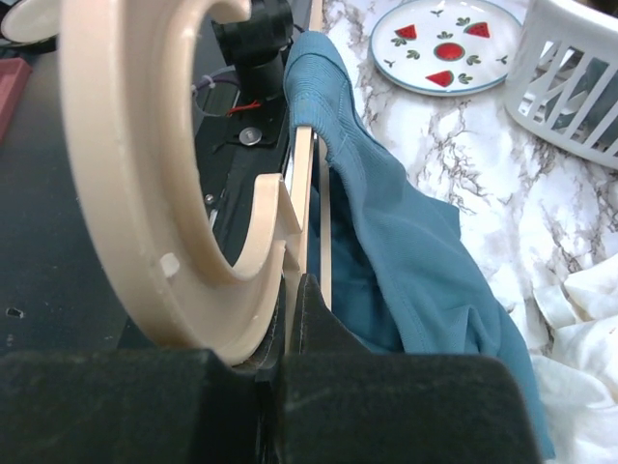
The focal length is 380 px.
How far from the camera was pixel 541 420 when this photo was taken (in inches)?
10.04

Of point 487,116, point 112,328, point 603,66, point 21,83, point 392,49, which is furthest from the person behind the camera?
point 21,83

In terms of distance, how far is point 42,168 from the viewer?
514 mm

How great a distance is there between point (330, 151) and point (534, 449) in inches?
6.37

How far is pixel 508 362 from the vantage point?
0.944 ft

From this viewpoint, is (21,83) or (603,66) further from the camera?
(21,83)

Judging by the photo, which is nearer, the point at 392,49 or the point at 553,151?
the point at 553,151

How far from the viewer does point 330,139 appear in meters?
0.18

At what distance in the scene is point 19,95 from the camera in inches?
23.58

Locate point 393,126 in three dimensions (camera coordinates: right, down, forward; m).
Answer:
(0.104, -0.137, 0.480)

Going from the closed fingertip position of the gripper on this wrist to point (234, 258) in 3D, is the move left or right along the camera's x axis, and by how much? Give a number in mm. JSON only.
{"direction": "left", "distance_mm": 79}

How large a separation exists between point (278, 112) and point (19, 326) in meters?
0.39

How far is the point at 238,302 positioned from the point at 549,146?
477 mm

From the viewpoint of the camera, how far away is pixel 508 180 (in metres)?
0.42

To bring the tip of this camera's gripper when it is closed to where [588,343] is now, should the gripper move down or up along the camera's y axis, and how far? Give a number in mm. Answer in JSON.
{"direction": "down", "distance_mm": 59}

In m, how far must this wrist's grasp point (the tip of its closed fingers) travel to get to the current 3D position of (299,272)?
0.01

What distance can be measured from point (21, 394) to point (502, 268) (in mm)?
405

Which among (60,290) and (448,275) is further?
(60,290)

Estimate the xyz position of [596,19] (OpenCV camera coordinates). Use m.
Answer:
(0.223, -0.168, 0.295)

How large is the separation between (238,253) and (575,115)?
376 mm

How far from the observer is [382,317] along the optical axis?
32.7cm

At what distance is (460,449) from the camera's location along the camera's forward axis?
3.0 centimetres

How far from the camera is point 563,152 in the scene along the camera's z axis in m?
0.43

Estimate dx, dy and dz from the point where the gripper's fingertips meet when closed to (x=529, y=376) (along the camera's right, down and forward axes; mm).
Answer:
(168, 86, 129)

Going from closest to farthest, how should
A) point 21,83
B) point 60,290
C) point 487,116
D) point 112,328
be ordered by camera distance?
point 112,328
point 60,290
point 487,116
point 21,83

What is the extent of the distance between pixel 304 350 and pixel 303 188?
3.38 inches

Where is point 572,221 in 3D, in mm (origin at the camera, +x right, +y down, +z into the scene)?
(271, -13, 390)
